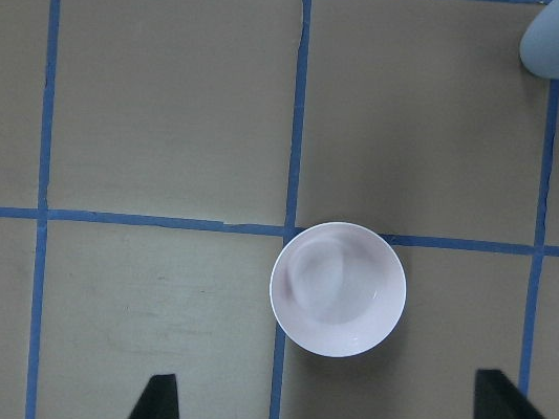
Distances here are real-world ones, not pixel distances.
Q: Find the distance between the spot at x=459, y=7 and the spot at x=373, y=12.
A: 82 mm
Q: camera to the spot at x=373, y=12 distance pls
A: 465 mm
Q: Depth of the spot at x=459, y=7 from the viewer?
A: 463 mm
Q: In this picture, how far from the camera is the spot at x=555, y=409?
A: 475 mm
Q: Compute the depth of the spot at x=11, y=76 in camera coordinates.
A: 476 mm
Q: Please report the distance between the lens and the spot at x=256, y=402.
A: 483 mm
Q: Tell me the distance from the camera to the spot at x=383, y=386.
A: 479 mm
